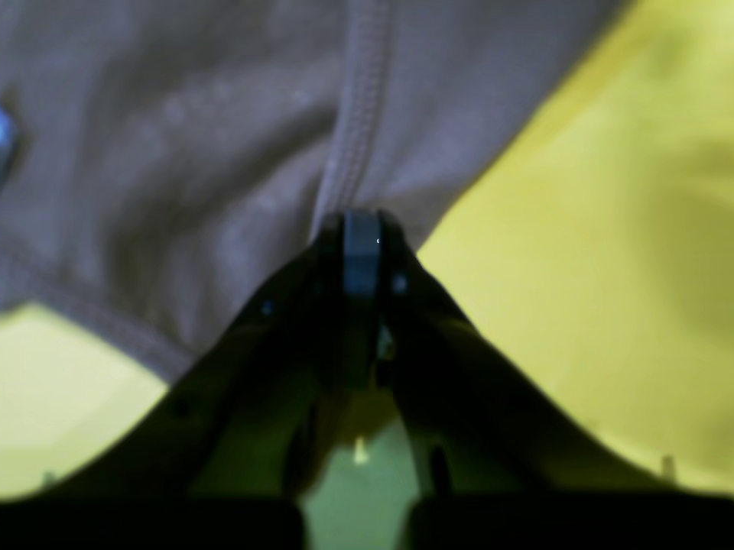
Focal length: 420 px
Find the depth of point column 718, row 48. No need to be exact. Its depth is about 15 centimeters.
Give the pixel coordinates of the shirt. column 175, row 153
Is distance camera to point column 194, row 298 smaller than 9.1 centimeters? no
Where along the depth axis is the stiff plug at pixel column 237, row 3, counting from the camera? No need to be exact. This photo doesn't show any stiff plug.
